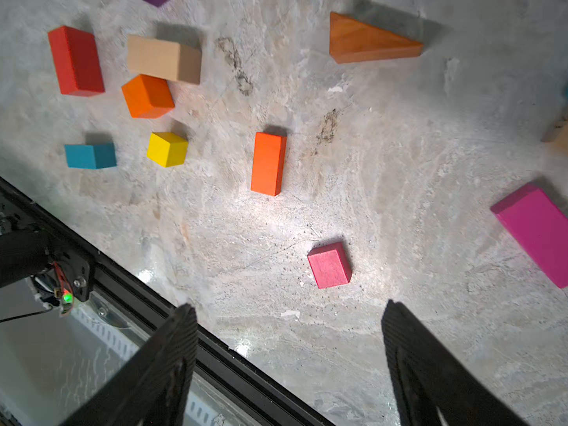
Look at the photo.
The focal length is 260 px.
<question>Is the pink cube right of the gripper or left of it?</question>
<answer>right</answer>
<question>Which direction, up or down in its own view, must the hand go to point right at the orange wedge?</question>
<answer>up</answer>
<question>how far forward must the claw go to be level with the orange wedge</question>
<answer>about 0.141 m</answer>
